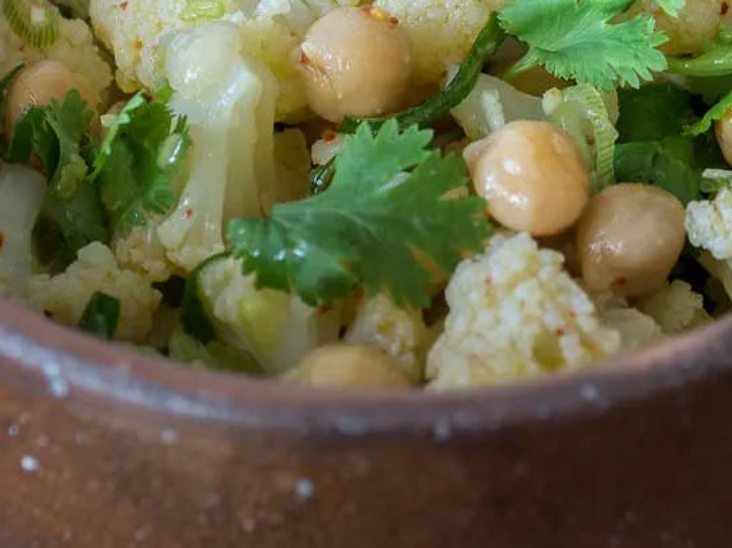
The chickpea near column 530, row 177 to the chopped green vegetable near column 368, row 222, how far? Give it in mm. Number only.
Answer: 16
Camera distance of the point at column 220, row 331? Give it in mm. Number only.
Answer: 240
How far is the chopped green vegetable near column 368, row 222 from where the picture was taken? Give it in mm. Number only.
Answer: 230
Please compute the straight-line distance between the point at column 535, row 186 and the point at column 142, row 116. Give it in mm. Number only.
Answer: 42
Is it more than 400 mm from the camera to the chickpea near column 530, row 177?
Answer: No.
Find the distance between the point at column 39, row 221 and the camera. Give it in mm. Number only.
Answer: 251
